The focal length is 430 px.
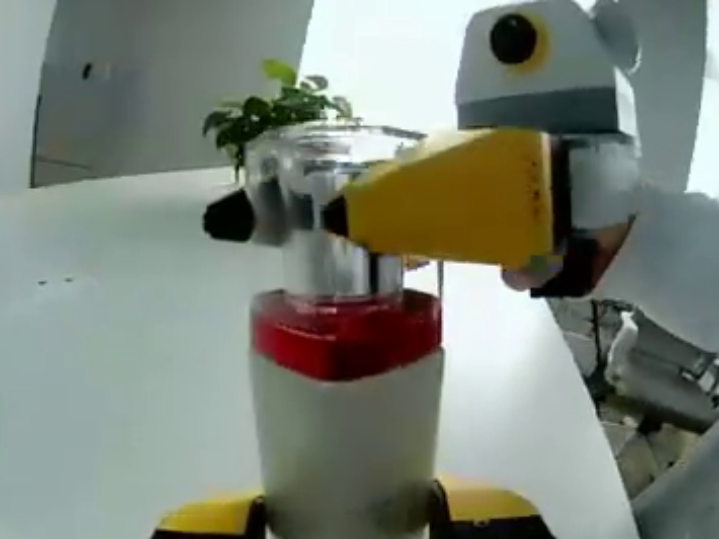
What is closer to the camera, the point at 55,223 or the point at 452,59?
the point at 55,223

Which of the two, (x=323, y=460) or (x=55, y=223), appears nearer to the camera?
(x=323, y=460)

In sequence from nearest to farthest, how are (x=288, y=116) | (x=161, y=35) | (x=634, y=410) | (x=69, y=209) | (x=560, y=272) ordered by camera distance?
(x=560, y=272) → (x=69, y=209) → (x=288, y=116) → (x=634, y=410) → (x=161, y=35)

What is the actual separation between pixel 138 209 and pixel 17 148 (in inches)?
88.55

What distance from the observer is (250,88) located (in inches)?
95.46

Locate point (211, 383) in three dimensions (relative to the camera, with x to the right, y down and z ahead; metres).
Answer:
(-0.115, 0.089, 0.311)

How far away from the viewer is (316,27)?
2301 millimetres

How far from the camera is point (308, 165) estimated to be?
0.08m

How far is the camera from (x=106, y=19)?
8.025 ft

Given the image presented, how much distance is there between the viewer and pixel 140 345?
0.34 m

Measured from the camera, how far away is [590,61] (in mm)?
131

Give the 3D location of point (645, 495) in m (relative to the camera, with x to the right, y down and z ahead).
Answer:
(0.226, 0.172, 0.243)

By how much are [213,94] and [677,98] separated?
112.74 inches

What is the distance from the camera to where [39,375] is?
254mm

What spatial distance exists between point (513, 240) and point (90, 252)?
1.948 ft

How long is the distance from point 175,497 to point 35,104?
9.816ft

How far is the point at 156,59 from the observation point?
2469mm

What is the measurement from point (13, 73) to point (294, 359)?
2.99m

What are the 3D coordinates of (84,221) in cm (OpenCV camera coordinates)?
(-48.5, -9.0, 64.0)

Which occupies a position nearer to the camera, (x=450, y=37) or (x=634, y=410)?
(x=634, y=410)

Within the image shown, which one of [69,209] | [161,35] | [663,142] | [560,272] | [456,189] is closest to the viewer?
[456,189]

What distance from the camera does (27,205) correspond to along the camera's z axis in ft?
2.21

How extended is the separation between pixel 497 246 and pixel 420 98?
2.43 m
